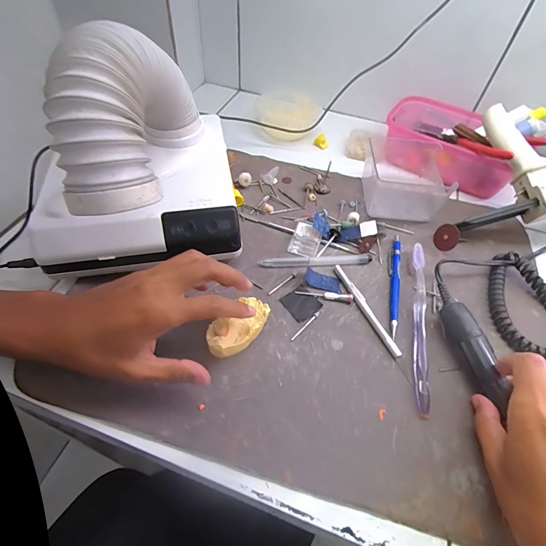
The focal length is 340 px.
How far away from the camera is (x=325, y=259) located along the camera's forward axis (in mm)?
385

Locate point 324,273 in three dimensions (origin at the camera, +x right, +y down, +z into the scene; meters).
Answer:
(0.057, 0.000, 0.379)

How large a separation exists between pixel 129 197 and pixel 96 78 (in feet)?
0.23

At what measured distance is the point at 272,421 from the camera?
0.28m

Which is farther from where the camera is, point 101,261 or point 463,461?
point 101,261

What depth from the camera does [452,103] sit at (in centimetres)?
52.7

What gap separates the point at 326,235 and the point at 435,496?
267 millimetres

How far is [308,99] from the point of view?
1.813 ft

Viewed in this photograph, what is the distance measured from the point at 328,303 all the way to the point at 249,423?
0.465 ft

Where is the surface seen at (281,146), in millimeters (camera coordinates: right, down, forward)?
(13, -203, 541)

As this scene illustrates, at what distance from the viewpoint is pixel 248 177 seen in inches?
17.67

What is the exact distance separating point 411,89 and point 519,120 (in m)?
0.15

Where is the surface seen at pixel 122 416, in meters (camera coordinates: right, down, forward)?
(-0.123, 0.118, 0.277)

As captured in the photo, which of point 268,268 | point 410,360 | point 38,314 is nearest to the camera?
point 38,314

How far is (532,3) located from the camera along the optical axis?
421mm

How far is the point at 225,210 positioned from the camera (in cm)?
33.4

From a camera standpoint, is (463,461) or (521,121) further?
(521,121)

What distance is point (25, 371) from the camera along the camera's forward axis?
281 millimetres

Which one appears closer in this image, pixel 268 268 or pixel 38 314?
pixel 38 314

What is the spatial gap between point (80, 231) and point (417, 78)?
0.49 metres

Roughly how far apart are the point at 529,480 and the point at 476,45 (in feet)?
1.69

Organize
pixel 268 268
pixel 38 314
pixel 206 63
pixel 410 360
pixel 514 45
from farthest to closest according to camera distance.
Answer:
pixel 206 63 → pixel 514 45 → pixel 268 268 → pixel 410 360 → pixel 38 314

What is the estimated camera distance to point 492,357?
30.1cm
